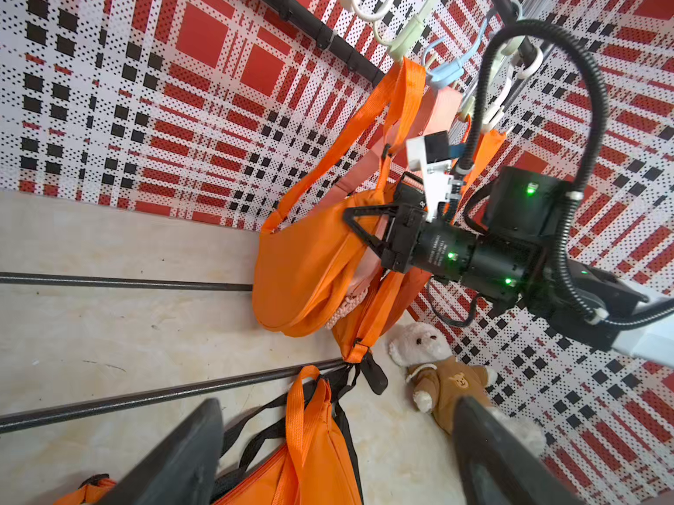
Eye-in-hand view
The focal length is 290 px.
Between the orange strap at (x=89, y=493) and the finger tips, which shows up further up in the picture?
the finger tips

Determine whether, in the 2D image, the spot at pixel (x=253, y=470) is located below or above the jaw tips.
below

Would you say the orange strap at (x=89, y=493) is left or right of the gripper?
left

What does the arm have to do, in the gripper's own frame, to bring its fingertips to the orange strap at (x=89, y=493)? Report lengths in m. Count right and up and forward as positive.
(-0.216, -0.206, 0.076)

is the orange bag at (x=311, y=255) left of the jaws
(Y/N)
Y

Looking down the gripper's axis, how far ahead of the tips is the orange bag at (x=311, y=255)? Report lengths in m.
0.286

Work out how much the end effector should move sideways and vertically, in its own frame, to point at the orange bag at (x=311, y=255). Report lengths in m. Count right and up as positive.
(-0.035, -0.098)

